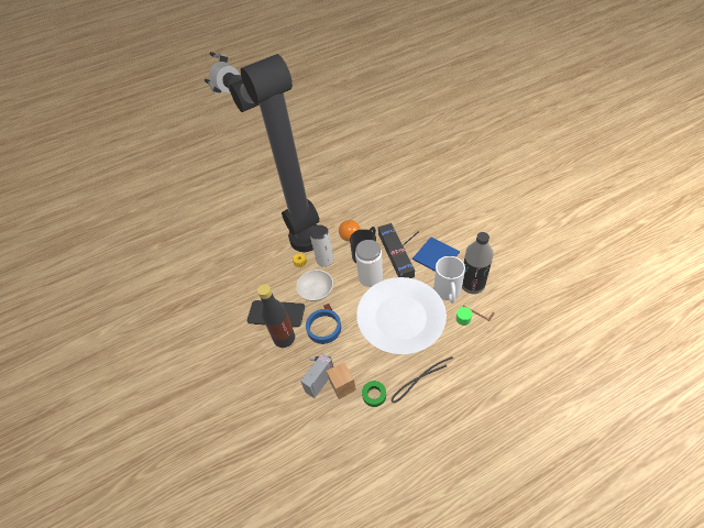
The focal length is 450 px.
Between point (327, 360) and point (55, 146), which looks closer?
point (327, 360)

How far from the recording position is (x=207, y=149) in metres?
1.756

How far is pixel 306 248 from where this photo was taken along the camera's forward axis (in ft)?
4.522

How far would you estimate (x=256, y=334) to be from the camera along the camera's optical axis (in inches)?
48.62

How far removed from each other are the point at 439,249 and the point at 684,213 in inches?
29.40

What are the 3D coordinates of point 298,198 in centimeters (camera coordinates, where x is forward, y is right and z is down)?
(124.6, -14.6, -17.9)

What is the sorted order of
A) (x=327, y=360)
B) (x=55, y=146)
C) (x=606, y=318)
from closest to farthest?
(x=327, y=360) < (x=606, y=318) < (x=55, y=146)

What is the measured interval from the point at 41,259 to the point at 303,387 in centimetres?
100.5

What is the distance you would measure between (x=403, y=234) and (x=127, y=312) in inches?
33.38

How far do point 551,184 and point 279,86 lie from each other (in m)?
0.962

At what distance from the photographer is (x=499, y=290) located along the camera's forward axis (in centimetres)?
125.5

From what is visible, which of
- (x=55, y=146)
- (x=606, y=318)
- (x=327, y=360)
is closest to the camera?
(x=327, y=360)

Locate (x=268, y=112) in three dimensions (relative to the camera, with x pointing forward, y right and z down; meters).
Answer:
(1.026, -0.188, -0.342)

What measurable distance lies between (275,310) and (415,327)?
0.374m

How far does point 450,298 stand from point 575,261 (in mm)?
394

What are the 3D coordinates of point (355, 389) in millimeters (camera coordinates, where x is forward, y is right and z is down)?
(1113, 9, 309)

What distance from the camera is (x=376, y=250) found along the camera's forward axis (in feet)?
3.953

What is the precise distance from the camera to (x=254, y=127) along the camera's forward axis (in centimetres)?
181.8

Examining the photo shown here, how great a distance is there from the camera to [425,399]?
1087 millimetres

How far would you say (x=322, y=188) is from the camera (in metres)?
1.566

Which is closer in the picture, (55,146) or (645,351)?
(645,351)

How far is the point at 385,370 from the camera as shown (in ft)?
3.745

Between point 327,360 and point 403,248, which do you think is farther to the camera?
point 403,248
